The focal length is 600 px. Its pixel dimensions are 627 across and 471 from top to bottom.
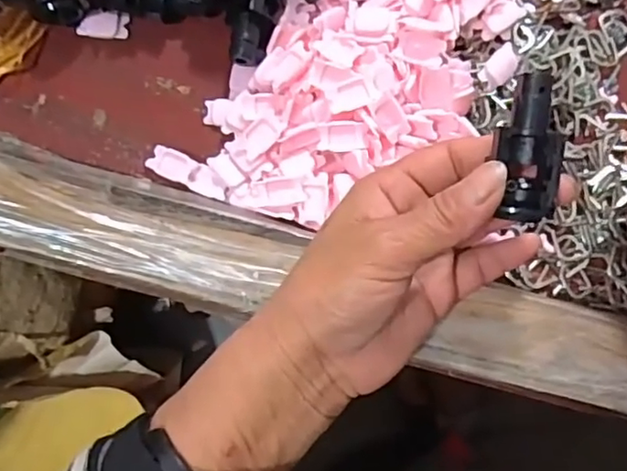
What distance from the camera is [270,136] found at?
0.935 feet

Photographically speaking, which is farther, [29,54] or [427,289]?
[29,54]

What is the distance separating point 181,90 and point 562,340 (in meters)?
0.219

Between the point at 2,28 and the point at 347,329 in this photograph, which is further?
the point at 2,28

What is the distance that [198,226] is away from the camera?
27.6 centimetres

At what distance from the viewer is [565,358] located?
0.898ft

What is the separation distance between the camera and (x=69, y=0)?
0.936 feet

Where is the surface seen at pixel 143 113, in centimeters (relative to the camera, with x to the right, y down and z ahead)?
(-8.4, -6.1, 29.9)

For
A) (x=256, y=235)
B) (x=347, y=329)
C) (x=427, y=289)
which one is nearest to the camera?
(x=347, y=329)

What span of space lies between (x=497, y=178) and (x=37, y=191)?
20.2cm

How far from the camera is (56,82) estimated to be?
29.9cm

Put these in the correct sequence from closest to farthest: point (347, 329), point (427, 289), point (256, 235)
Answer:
point (347, 329)
point (427, 289)
point (256, 235)

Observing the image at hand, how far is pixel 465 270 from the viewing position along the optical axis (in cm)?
26.3

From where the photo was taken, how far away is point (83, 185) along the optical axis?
0.278 metres

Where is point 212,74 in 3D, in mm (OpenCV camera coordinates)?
(-51, -81, 302)

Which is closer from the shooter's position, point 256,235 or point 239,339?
point 239,339

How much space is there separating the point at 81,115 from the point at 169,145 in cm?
4.7

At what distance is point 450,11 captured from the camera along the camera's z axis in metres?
0.280

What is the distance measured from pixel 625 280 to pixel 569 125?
0.269ft

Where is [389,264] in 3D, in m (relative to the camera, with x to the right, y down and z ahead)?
(0.027, 0.010, 0.208)

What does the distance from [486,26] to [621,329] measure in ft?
0.522

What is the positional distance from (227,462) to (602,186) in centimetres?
21.7

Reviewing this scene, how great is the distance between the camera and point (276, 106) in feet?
0.951
